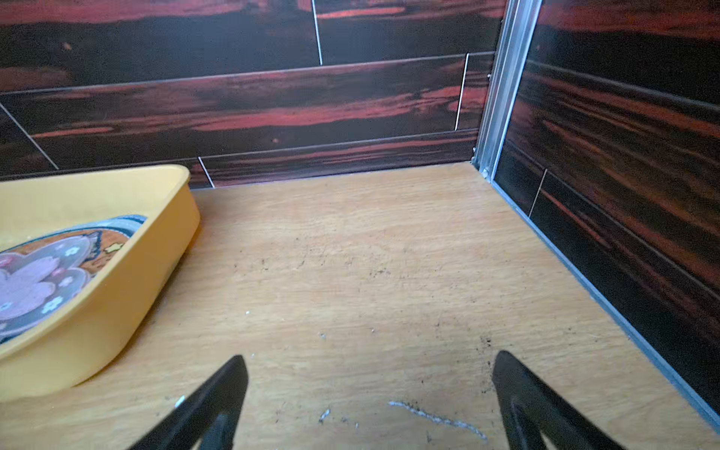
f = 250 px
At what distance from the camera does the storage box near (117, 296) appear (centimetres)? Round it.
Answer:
20 cm
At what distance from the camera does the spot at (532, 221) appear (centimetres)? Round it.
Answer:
39 cm
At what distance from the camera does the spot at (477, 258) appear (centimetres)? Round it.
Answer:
29 cm
